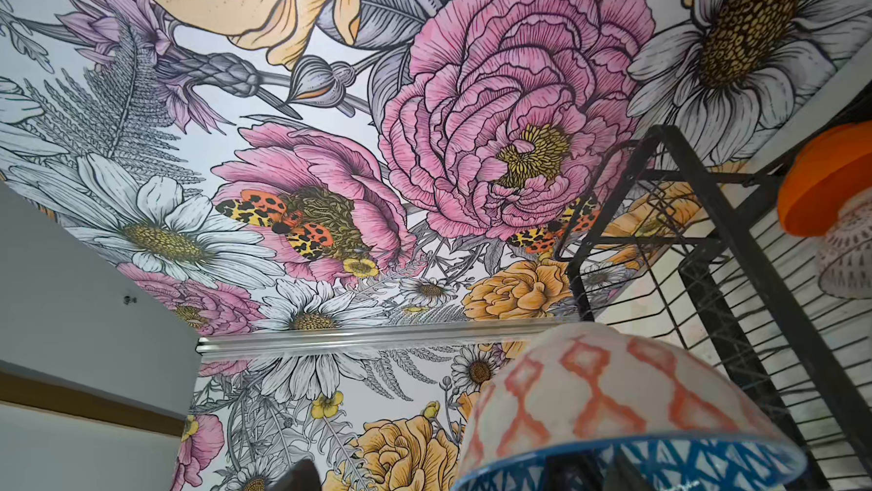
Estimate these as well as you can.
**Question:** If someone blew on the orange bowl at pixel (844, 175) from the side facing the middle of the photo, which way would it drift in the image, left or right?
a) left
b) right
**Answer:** b) right

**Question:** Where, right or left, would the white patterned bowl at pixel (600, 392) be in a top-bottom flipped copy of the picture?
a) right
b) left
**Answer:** a) right

